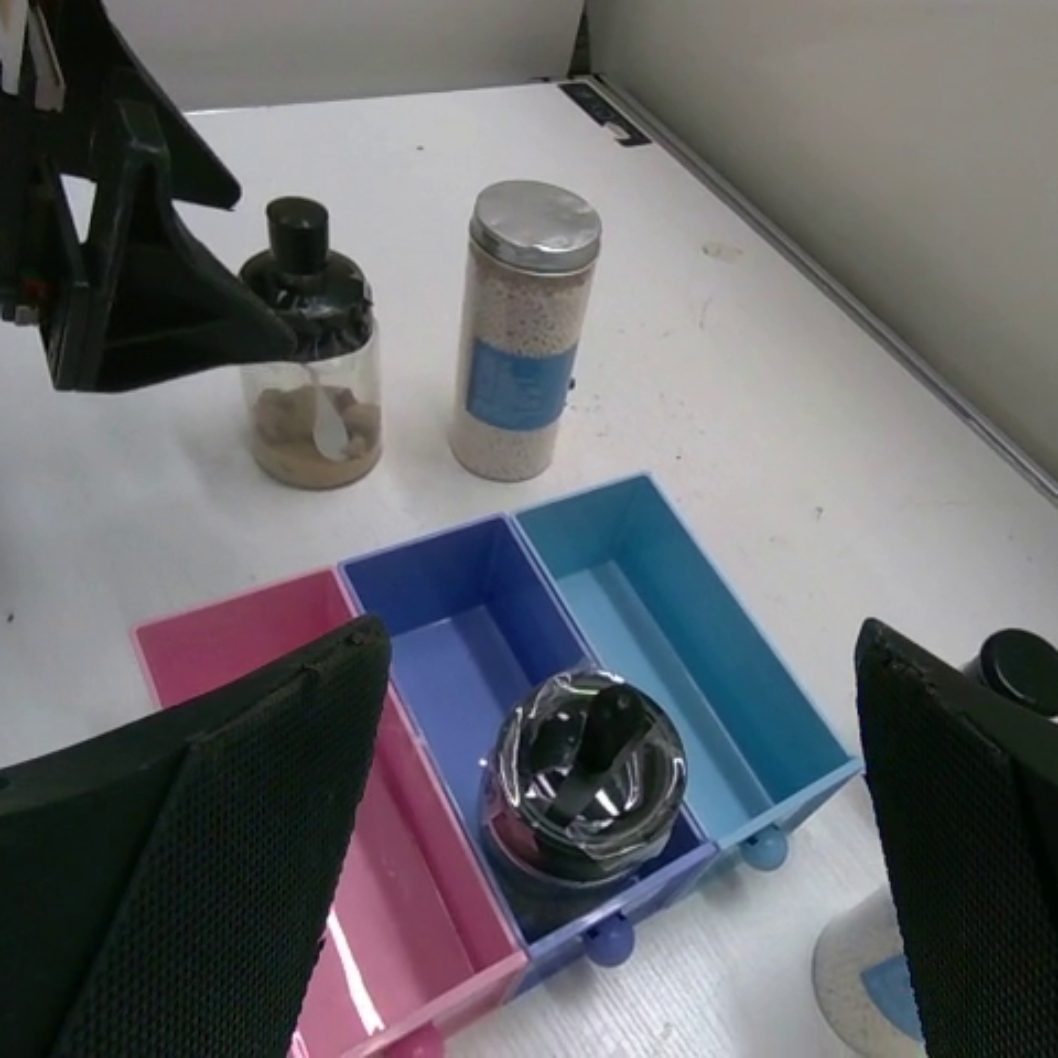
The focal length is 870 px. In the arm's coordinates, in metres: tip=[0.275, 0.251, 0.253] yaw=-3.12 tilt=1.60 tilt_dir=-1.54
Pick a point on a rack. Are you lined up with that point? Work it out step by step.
Rack: at (702, 640)
Where the gripper would land, going straight down: (508, 927)
Gap right in the picture ~ 0.080 m
Gap up in the picture ~ 0.152 m
Picture right, in the arm's axes = (cos(yaw), sin(yaw)) = (cos(-3.12), sin(-3.12)) = (-1.000, -0.022)
Picture up, in the arm's axes = (-sin(yaw), cos(yaw)) = (0.022, -1.000)
Move = gap right * picture right + gap up * picture up = 0.080 * (-1.000, -0.022) + 0.152 * (0.022, -1.000) = (-0.077, -0.154) m
Target = tip + move = (0.275, 0.251) + (-0.077, -0.154) = (0.198, 0.097) m
Length of the move = sqrt((-0.077)**2 + (-0.154)**2) = 0.172 m
Lined up (within 0.02 m)? 0.172 >= 0.02, so no
